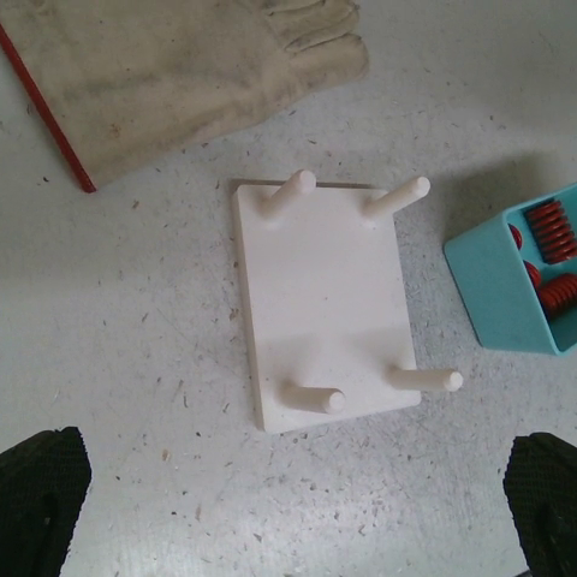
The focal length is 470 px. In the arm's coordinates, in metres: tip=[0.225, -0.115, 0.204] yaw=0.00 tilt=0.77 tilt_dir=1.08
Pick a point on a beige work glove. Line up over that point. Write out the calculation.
Beige work glove: pixel (140, 78)
Where the gripper would land: (162, 420)
Error right in the picture ≈ -0.029 m
Error up in the picture ≈ 0.203 m
Picture right, in the arm's axes = (cos(yaw), sin(yaw)) = (cos(0.00), sin(0.00)) = (1.000, 0.000)
Picture up, in the arm's axes = (-sin(yaw), cos(yaw)) = (0.000, 1.000)
Move = error right × picture right + error up × picture up = -0.029 × (1.000, 0.000) + 0.203 × (0.000, 1.000) = (-0.029, 0.203) m
Target = tip + move = (0.225, -0.115) + (-0.029, 0.203) = (0.196, 0.088) m
Distance to move = √((-0.029)² + 0.203²) = 0.205 m
Lined up to begin with (within 0.02 m)? 0.205 ≥ 0.02, so no
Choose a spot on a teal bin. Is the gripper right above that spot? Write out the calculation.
Teal bin: pixel (485, 257)
Where the gripper would land: (162, 420)
Error right in the picture ≈ 0.217 m
Error up in the picture ≈ 0.113 m
Picture right, in the arm's axes = (cos(yaw), sin(yaw)) = (cos(0.00), sin(0.00)) = (1.000, 0.000)
Picture up, in the arm's axes = (-sin(yaw), cos(yaw)) = (0.000, 1.000)
Move = error right × picture right + error up × picture up = 0.217 × (1.000, 0.000) + 0.113 × (0.000, 1.000) = (0.217, 0.113) m
Target = tip + move = (0.225, -0.115) + (0.217, 0.113) = (0.442, -0.002) m
Distance to move = √(0.217² + 0.113²) = 0.245 m
Lined up (within 0.02 m)? 0.245 ≥ 0.02, so no
